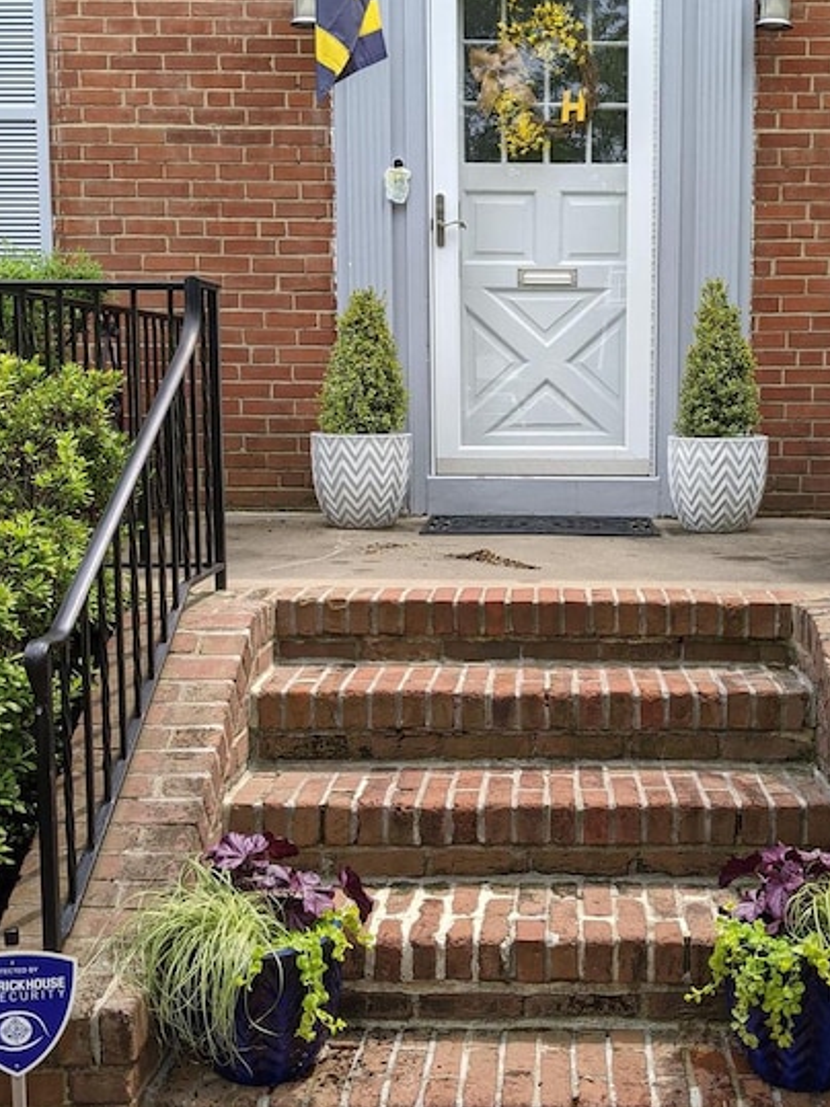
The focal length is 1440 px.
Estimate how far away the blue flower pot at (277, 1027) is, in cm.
278.7
